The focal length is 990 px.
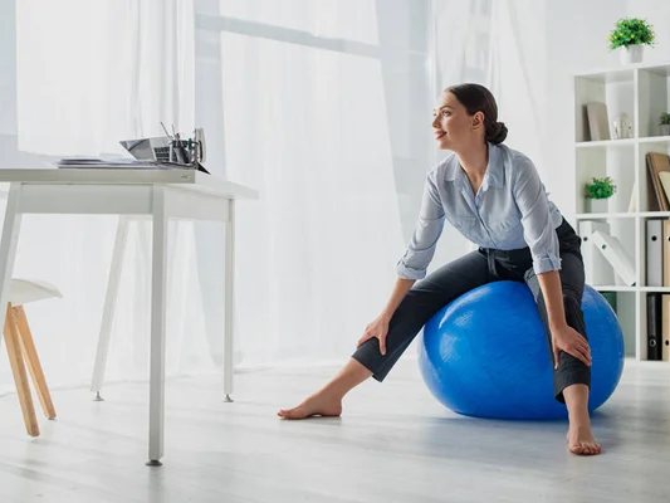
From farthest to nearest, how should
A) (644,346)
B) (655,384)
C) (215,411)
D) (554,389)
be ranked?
(644,346) → (655,384) → (215,411) → (554,389)

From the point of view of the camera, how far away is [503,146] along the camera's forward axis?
2.71 m

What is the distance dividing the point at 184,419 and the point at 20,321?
0.54m

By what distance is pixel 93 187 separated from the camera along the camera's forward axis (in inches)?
90.2

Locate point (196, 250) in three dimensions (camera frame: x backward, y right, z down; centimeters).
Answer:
(-410, -57, 0)

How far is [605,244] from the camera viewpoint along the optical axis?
460 centimetres

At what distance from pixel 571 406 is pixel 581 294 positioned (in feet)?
1.26

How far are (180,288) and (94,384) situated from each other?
790 millimetres

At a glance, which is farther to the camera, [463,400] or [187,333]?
[187,333]

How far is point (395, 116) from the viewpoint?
4.92 meters

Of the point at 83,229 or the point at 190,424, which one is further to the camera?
the point at 83,229

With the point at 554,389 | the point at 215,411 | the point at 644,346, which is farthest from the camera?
the point at 644,346

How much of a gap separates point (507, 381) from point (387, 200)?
89.4 inches

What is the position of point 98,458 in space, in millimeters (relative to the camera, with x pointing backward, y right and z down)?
(-2292, -549, 480)

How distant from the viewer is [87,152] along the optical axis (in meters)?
3.70

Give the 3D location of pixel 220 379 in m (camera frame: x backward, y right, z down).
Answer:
(-3.88, -0.45, 0.50)

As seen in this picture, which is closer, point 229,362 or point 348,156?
point 229,362

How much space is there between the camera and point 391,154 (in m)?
4.87

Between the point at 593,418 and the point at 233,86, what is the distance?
7.17ft

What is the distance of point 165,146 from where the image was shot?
2.66 metres

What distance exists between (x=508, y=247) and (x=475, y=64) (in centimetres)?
262

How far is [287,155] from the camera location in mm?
4436

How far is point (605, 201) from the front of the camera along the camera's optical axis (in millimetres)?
4906
